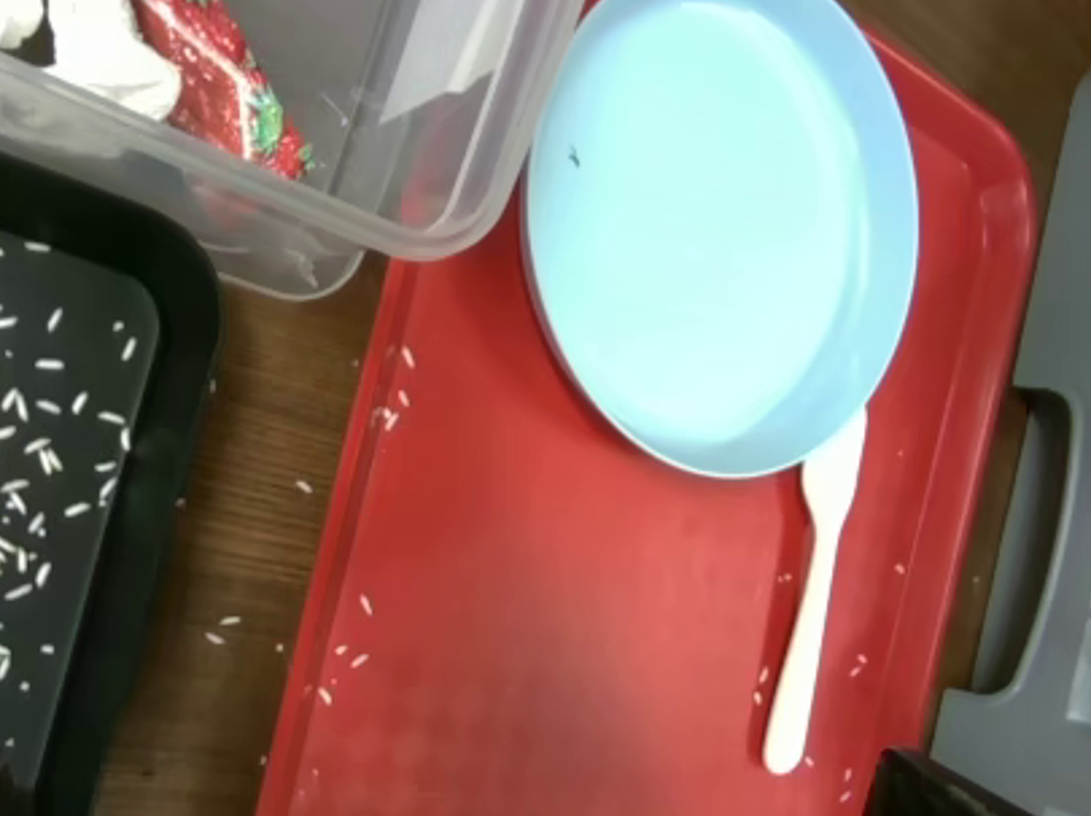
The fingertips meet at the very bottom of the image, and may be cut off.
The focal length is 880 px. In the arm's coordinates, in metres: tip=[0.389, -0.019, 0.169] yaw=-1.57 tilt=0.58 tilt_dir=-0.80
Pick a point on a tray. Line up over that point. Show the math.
Tray: at (526, 809)
Going straight down, the gripper lands at: (180, 558)
Gap right in the image ~ 0.122 m
Gap up in the image ~ -0.099 m
Image right, in the arm's axes = (cos(yaw), sin(yaw)) = (cos(-1.57), sin(-1.57)) = (0.001, -1.000)
Image up, in the arm's axes = (-sin(yaw), cos(yaw)) = (1.000, 0.001)
Move = gap right * image right + gap up * image up = 0.122 * (0.001, -1.000) + (-0.099) * (1.000, 0.001) = (-0.099, -0.122) m
New position = tip + move = (0.389, -0.019) + (-0.099, -0.122) = (0.290, -0.141) m
Distance to move = sqrt((-0.099)**2 + (-0.122)**2) = 0.157 m
Lined up already (within 0.02 m)? 0.157 >= 0.02, so no
